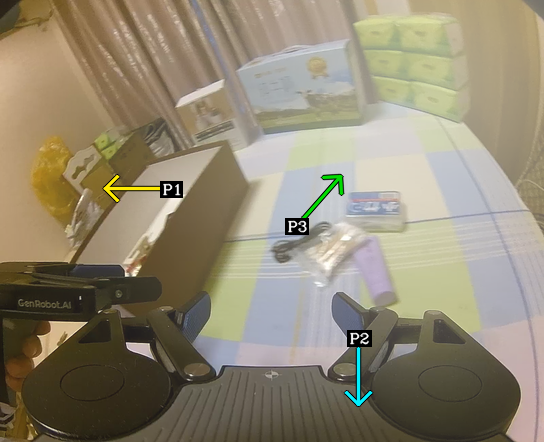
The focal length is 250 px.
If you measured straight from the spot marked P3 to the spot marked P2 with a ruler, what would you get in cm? 43.0
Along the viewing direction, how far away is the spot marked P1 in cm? 104.7
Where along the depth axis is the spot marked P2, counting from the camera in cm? 4.4
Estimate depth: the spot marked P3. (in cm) 43.7
